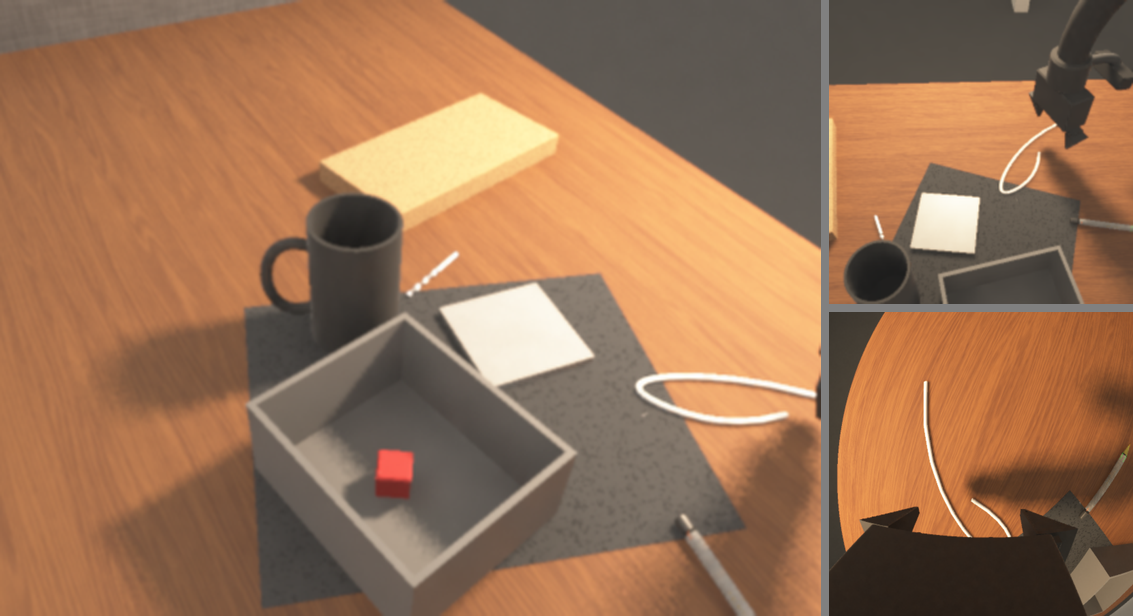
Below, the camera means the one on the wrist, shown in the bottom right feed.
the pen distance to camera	15.6 centimetres
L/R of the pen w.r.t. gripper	Right
